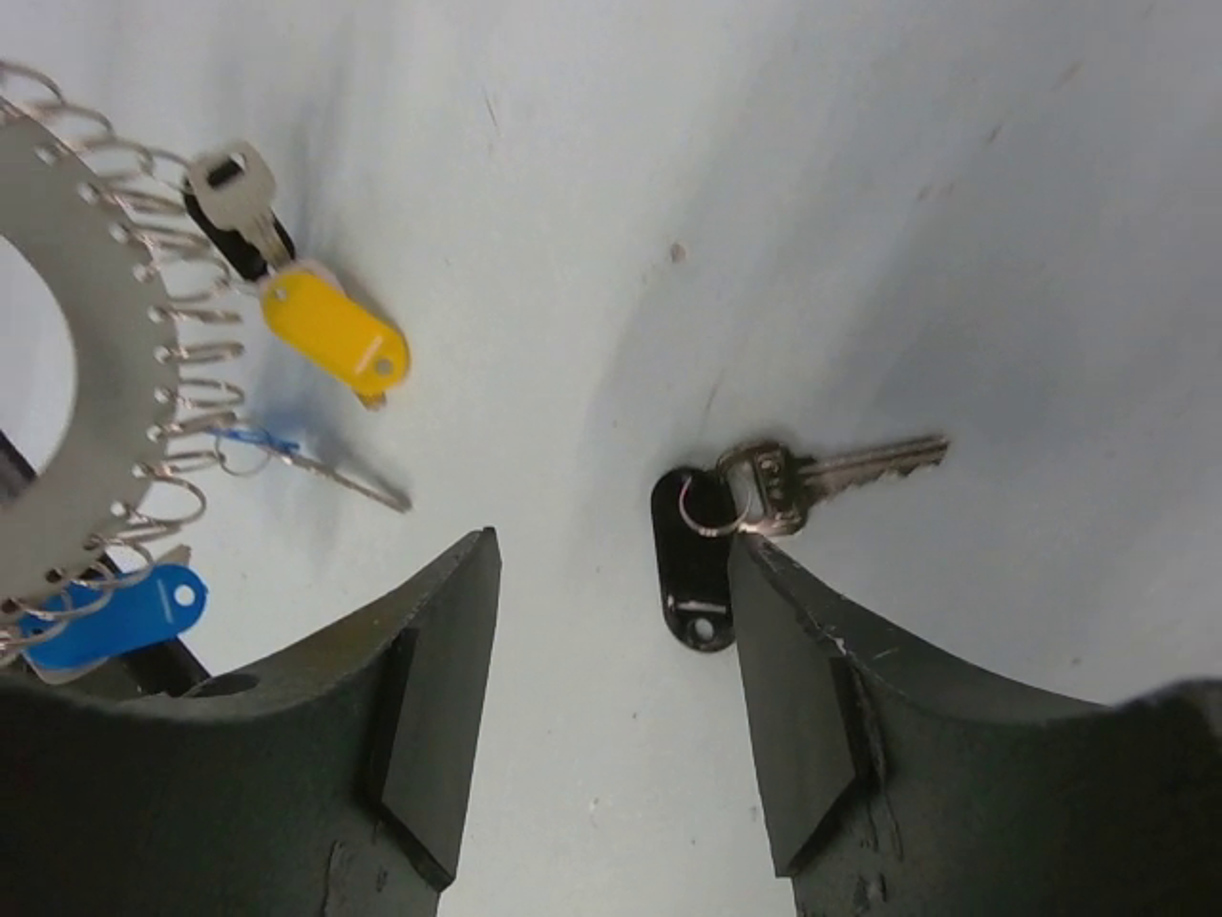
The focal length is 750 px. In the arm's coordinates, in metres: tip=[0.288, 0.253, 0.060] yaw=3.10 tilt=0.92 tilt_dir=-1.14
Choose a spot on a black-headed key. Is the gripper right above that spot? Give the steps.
Black-headed key: at (694, 562)
Spot straight below the gripper: (698, 517)
Offset right in the picture ≈ -0.002 m
Offset up in the picture ≈ -0.012 m
Picture right, in the arm's axes = (cos(yaw), sin(yaw)) = (cos(3.10), sin(3.10)) = (-0.999, 0.042)
Picture up, in the arm's axes = (-sin(yaw), cos(yaw)) = (-0.042, -0.999)
Move = offset right × picture right + offset up × picture up = -0.002 × (-0.999, 0.042) + (-0.012) × (-0.042, -0.999) = (0.003, 0.012) m
New position = tip + move = (0.288, 0.253) + (0.003, 0.012) = (0.291, 0.265) m
Distance to move = √(0.003² + 0.012²) = 0.012 m
Lined up (within 0.02 m)? 0.012 < 0.02, so yes
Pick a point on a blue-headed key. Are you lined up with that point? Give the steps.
Blue-headed key: at (119, 616)
Spot straight below the gripper: (698, 517)
Offset right in the picture ≈ -0.161 m
Offset up in the picture ≈ -0.035 m
Picture right, in the arm's axes = (cos(yaw), sin(yaw)) = (cos(3.10), sin(3.10)) = (-0.999, 0.042)
Picture up, in the arm's axes = (-sin(yaw), cos(yaw)) = (-0.042, -0.999)
Move = offset right × picture right + offset up × picture up = -0.161 × (-0.999, 0.042) + (-0.035) × (-0.042, -0.999) = (0.162, 0.028) m
New position = tip + move = (0.288, 0.253) + (0.162, 0.028) = (0.450, 0.281) m
Distance to move = √(0.162² + 0.028²) = 0.164 m
Lined up (within 0.02 m)? 0.164 ≥ 0.02, so no
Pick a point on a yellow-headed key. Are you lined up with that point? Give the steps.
Yellow-headed key: at (335, 337)
Spot straight below the gripper: (698, 517)
Offset right in the picture ≈ -0.116 m
Offset up in the picture ≈ 0.047 m
Picture right, in the arm's axes = (cos(yaw), sin(yaw)) = (cos(3.10), sin(3.10)) = (-0.999, 0.042)
Picture up, in the arm's axes = (-sin(yaw), cos(yaw)) = (-0.042, -0.999)
Move = offset right × picture right + offset up × picture up = -0.116 × (-0.999, 0.042) + 0.047 × (-0.042, -0.999) = (0.114, -0.052) m
New position = tip + move = (0.288, 0.253) + (0.114, -0.052) = (0.402, 0.201) m
Distance to move = √(0.114² + (-0.052)²) = 0.125 m
Lined up (within 0.02 m)? 0.125 ≥ 0.02, so no
